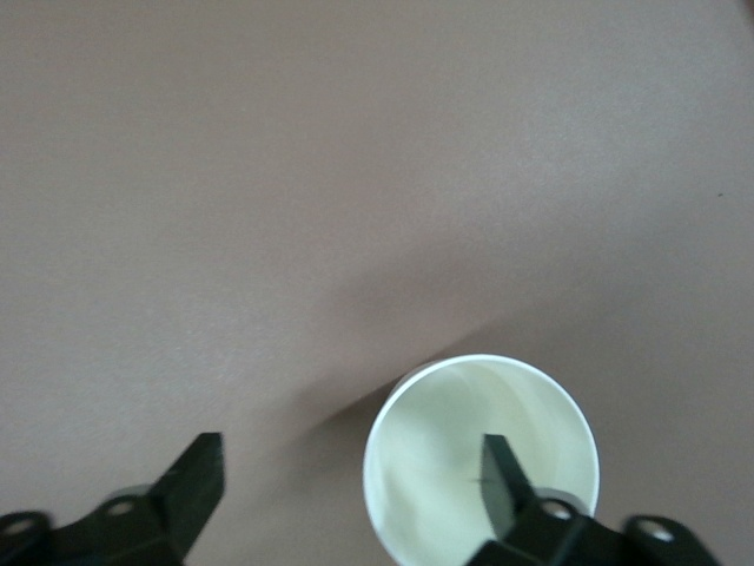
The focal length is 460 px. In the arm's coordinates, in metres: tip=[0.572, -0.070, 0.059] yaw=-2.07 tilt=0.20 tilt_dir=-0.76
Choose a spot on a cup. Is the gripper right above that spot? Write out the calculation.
Cup: pixel (448, 472)
Going straight down, the gripper lands at: (354, 426)
Error right in the image ≈ 0.046 m
Error up in the image ≈ -0.022 m
Image right, in the arm's axes = (cos(yaw), sin(yaw)) = (cos(-2.07), sin(-2.07)) = (-0.479, -0.878)
Image up, in the arm's axes = (-sin(yaw), cos(yaw)) = (0.878, -0.479)
Move = error right × image right + error up × image up = 0.046 × (-0.479, -0.878) + (-0.022) × (0.878, -0.479) = (-0.041, -0.030) m
Target = tip + move = (0.572, -0.070) + (-0.041, -0.030) = (0.531, -0.100) m
Length of the move = √((-0.041)² + (-0.030)²) = 0.051 m
Lined up (within 0.02 m)? 0.051 ≥ 0.02, so no
